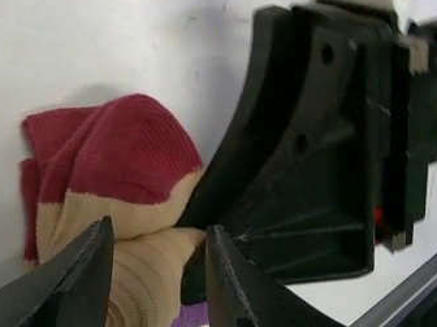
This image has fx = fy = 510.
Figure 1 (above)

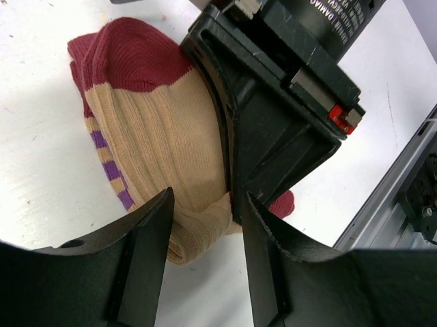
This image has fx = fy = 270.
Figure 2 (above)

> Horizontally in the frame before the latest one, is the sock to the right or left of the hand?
left
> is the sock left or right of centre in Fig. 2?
left
